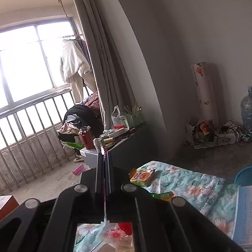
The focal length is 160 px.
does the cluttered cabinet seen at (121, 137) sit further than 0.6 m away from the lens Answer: yep
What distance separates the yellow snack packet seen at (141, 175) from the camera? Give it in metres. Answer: 0.54
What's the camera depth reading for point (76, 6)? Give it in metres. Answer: 1.18
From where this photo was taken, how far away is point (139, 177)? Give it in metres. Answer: 0.53
